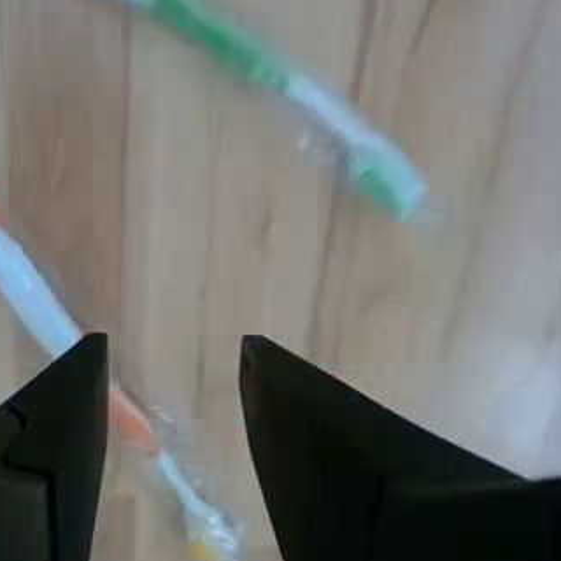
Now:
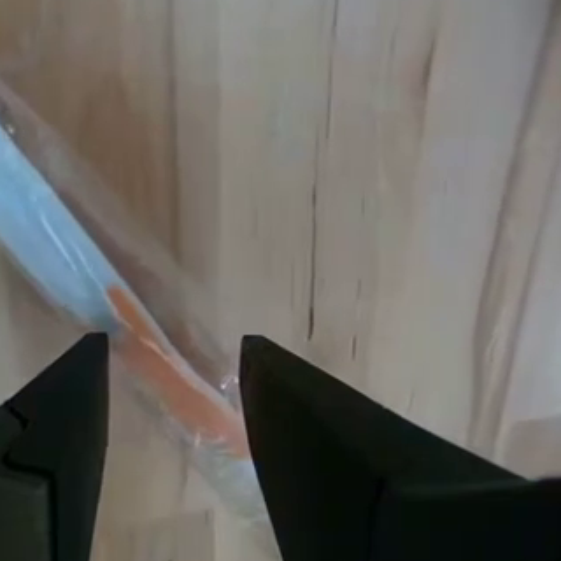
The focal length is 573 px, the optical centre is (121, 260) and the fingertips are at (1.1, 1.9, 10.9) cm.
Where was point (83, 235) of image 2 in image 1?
[67, 317]
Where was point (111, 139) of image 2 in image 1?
[84, 260]
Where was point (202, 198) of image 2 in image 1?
[137, 296]
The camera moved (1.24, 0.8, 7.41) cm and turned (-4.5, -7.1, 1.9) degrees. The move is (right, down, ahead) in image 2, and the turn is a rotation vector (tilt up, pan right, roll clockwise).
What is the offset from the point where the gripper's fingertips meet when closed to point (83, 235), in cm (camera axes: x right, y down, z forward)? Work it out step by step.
In image 1: (67, 317)
Lens distortion: small
Without the rotation = (67, 317) rotated by (4.5, 7.1, -1.9) degrees = (139, 272)
Parallax in x = 139 - 83 = 56 px
Pixels from centre = 139 - 121 = 18 px
Depth = (focal length * move right - pixels from centre * move ahead) / parallax = (573 * 1.24 - 18 * 7.41) / 56 = (710.52 - 133.38) / 56 = 577.14 / 56 = 10.3 cm
Right of the camera = (x - centre x) * depth / focal length = (83 - 121) * 10.3 / 573 = -0.7 cm
Down from the camera = (y - centre y) * depth / focal length = (235 - 260) * 10.3 / 573 = -0.4 cm
Offset = (right, down, depth) - fingertips = (-0.7, -0.4, 10.3) - (1.1, 1.9, 10.9) = (-1.8, -2.3, -0.6) cm
Between the fingers? no
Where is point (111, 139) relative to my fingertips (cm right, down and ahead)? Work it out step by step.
In image 1: (84, 260)
Lens distortion: small
Without the rotation = (84, 260) rotated by (4.5, 7.1, -1.9) degrees = (154, 215)
Parallax in y = 215 - 139 = 76 px
Pixels from centre = 215 - 260 = -45 px
Depth = (focal length * move down - pixels from centre * move ahead) / parallax = (573 * 0.8 - (-45) * 7.41) / 76 = (458.4 - (-333.45)) / 76 = 791.85 / 76 = 10.4 cm
Right of the camera = (x - centre x) * depth / focal length = (111 - 121) * 10.4 / 573 = -0.2 cm
Down from the camera = (y - centre y) * depth / focal length = (139 - 260) * 10.4 / 573 = -2.2 cm
Offset = (right, down, depth) - fingertips = (-0.2, -2.2, 10.4) - (1.1, 1.9, 10.9) = (-1.3, -4.1, -0.5) cm
Between the fingers? no
